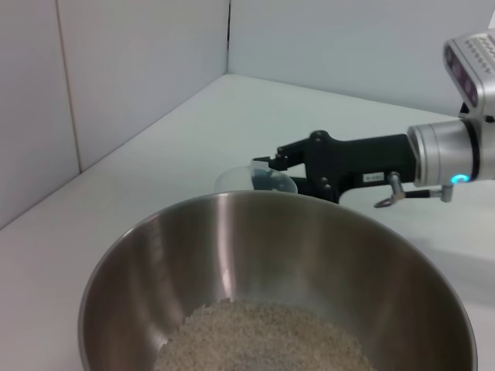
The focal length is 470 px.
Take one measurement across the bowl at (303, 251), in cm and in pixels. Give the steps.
Real size: about 21.6 cm
Edges: (89, 280), (445, 280)
Size in the image = 445 - 89 = 356 px
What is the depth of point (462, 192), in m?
0.548
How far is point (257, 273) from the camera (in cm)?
38.3
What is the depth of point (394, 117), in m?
0.717
